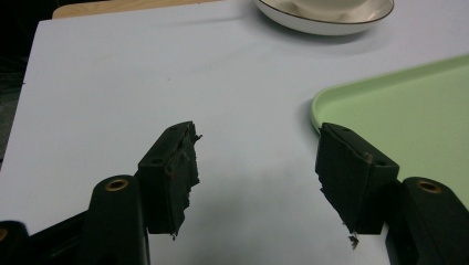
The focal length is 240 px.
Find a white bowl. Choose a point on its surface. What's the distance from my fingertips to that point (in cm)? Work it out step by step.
Where the fingertips would meet: pixel (255, 148), depth ≈ 11.4 cm
White bowl: pixel (351, 24), depth ≈ 25.4 cm
Forward = object depth - fingertip depth = 25.4 - 11.4 = 14.0 cm
Right of the fingertips ≈ 11.5 cm
Down from the fingertips ≈ -12.3 cm
Straight-line distance = √(forward² + right² + down²) = √(14.0² + 11.5² + (-12.3)²) = 21.9 cm
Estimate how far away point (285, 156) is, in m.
0.179
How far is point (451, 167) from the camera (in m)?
0.174
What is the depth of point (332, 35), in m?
0.297
